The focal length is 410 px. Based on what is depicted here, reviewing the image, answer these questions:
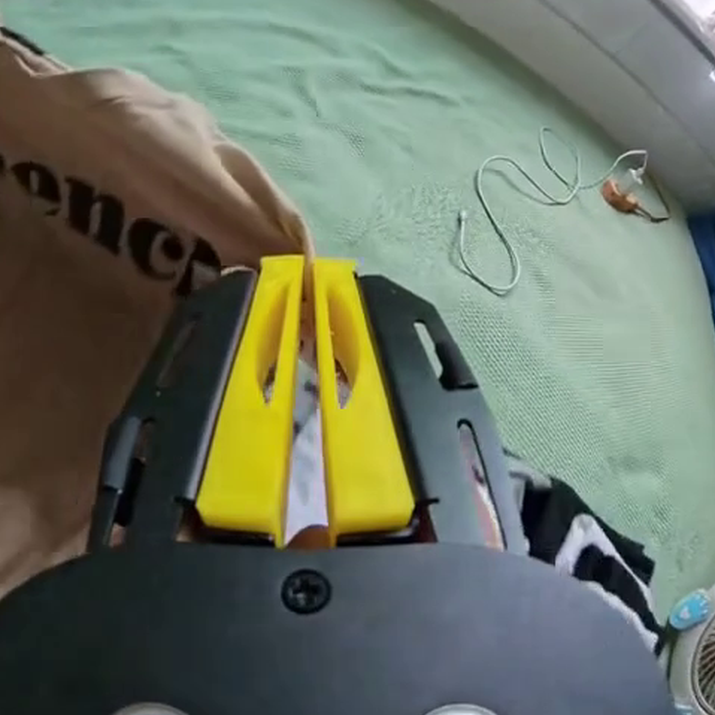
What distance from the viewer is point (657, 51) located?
0.737 meters

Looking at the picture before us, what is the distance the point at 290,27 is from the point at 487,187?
0.426m

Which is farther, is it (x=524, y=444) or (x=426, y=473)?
(x=524, y=444)

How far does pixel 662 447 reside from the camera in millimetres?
544

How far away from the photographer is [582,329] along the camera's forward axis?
0.554 m

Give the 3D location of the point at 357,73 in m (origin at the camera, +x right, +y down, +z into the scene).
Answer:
(0.007, -0.454, 0.570)

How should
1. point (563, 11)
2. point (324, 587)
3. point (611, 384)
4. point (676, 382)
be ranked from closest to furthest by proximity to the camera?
point (324, 587)
point (611, 384)
point (676, 382)
point (563, 11)

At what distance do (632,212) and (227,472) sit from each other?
3.372 ft

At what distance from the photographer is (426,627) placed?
0.049m

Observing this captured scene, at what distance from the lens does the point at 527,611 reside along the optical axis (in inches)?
1.98

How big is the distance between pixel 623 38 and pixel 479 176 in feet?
2.461

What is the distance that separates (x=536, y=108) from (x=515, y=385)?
2.428ft

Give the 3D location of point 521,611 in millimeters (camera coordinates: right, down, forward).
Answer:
(23, 35, 50)

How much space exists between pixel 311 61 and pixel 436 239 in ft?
1.139

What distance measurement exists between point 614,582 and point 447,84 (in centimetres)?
81.5

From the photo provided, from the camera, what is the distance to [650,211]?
850 mm

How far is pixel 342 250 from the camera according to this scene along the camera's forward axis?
421 mm

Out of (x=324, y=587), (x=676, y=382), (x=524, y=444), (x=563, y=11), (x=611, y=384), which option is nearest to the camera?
(x=324, y=587)

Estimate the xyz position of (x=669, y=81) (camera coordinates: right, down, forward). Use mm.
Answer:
(877, -682, 781)

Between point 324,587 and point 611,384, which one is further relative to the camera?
point 611,384

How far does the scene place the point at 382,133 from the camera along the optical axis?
54.2cm

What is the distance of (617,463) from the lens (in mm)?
488

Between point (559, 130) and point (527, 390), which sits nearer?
point (527, 390)
